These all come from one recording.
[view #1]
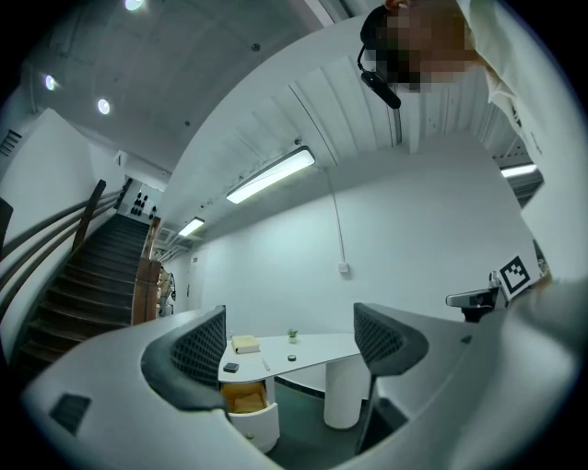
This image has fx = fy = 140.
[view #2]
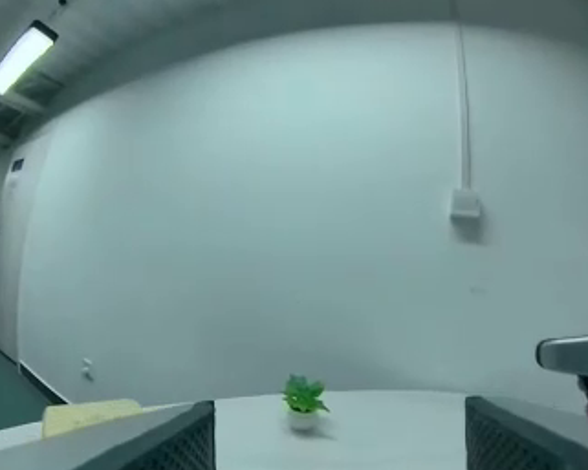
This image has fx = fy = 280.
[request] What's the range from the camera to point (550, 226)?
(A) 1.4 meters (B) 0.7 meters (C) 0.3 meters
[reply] B
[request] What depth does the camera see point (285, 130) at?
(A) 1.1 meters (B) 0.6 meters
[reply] A
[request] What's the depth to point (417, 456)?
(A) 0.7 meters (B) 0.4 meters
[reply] B
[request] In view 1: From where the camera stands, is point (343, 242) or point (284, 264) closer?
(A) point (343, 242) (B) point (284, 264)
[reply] A
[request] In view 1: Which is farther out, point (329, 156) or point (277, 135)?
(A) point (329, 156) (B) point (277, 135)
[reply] A
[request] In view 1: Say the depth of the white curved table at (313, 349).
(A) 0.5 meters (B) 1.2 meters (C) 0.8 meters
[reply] C
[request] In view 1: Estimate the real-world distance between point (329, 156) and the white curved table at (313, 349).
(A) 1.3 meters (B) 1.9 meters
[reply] B
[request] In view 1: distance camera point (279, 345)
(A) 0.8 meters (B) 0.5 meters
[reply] A
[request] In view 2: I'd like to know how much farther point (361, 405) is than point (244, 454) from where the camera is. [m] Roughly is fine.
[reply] 0.2 meters
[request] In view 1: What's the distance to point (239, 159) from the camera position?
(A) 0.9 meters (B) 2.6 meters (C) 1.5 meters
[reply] C
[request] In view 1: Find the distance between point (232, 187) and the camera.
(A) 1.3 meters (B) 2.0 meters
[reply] B
